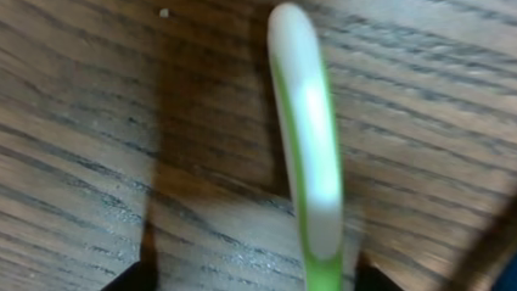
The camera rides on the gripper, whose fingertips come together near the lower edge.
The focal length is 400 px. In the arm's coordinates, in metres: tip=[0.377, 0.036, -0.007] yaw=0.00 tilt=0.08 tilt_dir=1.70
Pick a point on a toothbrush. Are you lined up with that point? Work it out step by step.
Toothbrush: pixel (304, 107)
Where the gripper would land: (256, 273)
Offset right in the picture ≈ 0.009 m
Offset up in the picture ≈ 0.046 m
Picture right, in the arm's axes = (cos(yaw), sin(yaw)) = (cos(0.00), sin(0.00)) = (1.000, 0.000)
Picture up, in the arm's axes = (-sin(yaw), cos(yaw)) = (0.000, 1.000)
Move = offset right × picture right + offset up × picture up = 0.009 × (1.000, 0.000) + 0.046 × (0.000, 1.000) = (0.009, 0.046) m
Target = tip + move = (0.377, 0.036) + (0.009, 0.046) = (0.386, 0.082) m
Length of the move = √(0.009² + 0.046²) = 0.047 m
Lined up (within 0.02 m)? 0.047 ≥ 0.02, so no
